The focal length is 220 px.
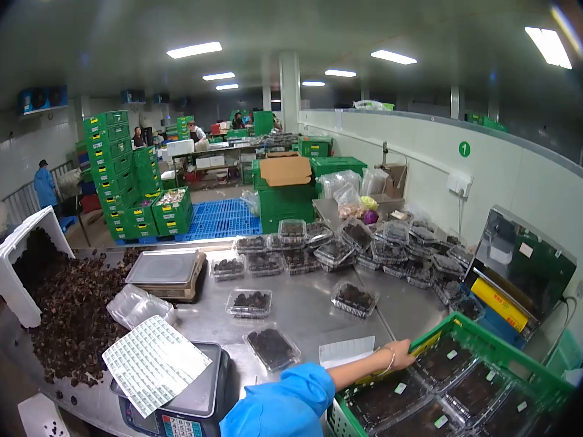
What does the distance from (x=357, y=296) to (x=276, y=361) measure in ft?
1.354

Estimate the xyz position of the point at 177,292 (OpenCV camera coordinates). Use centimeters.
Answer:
(-48.1, 31.8, 82.6)

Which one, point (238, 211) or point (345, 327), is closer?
point (345, 327)

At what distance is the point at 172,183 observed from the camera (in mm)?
5073

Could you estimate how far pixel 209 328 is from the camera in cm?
74.9

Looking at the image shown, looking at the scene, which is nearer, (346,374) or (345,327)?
(346,374)

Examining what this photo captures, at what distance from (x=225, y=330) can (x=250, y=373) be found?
213mm

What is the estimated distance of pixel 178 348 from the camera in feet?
1.693

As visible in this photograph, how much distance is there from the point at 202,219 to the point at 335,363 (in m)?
3.012

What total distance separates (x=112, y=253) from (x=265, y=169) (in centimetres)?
168.6

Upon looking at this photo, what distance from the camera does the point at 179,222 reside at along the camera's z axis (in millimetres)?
2687

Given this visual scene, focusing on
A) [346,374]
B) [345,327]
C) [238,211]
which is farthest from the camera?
[238,211]

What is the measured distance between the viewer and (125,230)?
248.4cm

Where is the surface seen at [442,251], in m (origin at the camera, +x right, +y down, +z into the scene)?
(0.877, 0.190, 1.077)

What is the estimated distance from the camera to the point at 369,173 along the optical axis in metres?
1.936

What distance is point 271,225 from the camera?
265.9cm

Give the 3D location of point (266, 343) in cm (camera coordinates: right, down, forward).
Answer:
(-7.8, 41.5, 65.4)

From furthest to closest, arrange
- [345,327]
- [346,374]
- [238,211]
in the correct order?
1. [238,211]
2. [345,327]
3. [346,374]

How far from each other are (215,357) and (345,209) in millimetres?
1262

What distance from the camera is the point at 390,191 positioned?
1.855 meters

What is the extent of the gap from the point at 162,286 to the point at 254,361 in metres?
0.509

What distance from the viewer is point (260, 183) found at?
2.415 m
